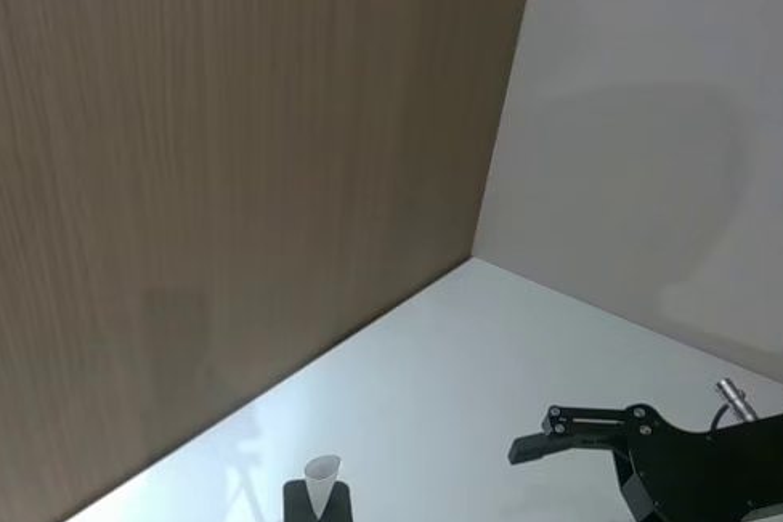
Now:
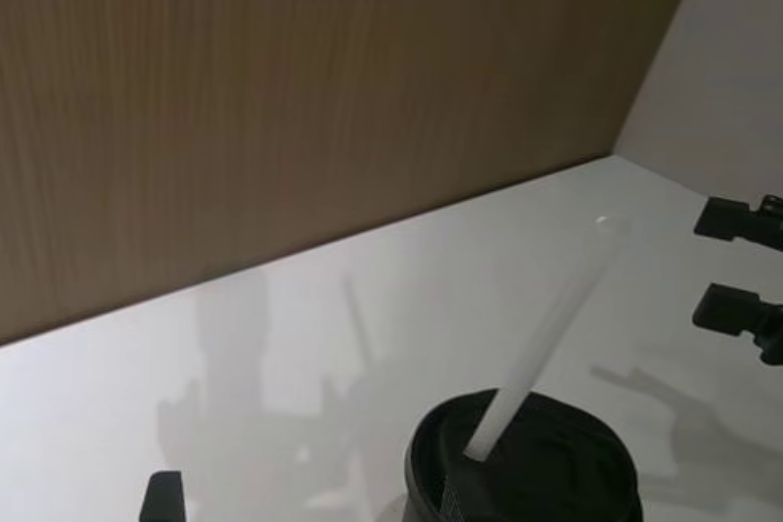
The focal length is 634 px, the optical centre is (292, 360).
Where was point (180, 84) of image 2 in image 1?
[105, 360]
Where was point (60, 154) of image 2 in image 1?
[16, 444]
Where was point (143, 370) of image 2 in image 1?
out of view
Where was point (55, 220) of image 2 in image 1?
[20, 489]
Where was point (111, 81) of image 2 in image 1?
[48, 381]
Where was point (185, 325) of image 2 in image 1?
out of view
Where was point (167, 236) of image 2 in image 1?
[117, 464]
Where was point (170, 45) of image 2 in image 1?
[91, 340]
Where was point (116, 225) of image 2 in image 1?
[72, 472]
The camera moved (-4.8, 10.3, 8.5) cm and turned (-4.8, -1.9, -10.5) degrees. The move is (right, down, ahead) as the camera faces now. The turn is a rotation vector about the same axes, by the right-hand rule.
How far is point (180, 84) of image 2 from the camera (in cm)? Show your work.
Same point in image 1: (105, 360)
Lens distortion: small
Corrected for the turn = (105, 360) rotated by (4.8, 1.9, 10.5) degrees = (134, 275)
Disparity in y = 275 − 84 = 191 px
Pixels from centre = 275 − 360 = -85 px
Depth = (focal length × move down − pixels from centre × move ahead) / disparity = (634 × 10.3 − (-85) × 8.5) / 191 = (6530.2 − (-722.5)) / 191 = 7252.7 / 191 = 38.0 cm
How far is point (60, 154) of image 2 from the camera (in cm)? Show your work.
Same point in image 1: (16, 444)
Lens distortion: small
Corrected for the turn = (16, 444) rotated by (4.8, 1.9, 10.5) degrees = (36, 341)
Disparity in y = 341 − 154 = 187 px
Pixels from centre = 341 − 360 = -19 px
Depth = (focal length × move down − pixels from centre × move ahead) / disparity = (634 × 10.3 − (-19) × 8.5) / 187 = (6530.2 − (-161.5)) / 187 = 6691.7 / 187 = 35.8 cm
